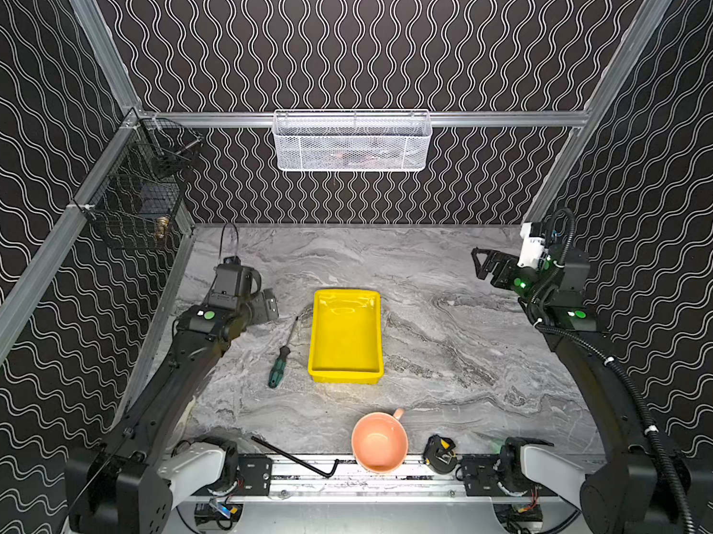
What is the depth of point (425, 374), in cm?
90.8
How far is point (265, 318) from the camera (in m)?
0.736
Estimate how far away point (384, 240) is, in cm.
120.1
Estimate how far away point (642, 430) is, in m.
0.422
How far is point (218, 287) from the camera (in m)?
0.610
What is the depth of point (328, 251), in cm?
116.2
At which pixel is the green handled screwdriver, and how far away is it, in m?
(278, 370), 0.884 m
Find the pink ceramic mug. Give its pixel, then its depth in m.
(380, 439), 0.800 m
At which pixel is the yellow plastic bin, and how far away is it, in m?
(346, 326), 0.984 m
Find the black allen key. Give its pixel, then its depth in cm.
(327, 475), 76.3 cm
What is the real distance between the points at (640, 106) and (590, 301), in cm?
48.1
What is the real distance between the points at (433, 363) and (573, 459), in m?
0.391
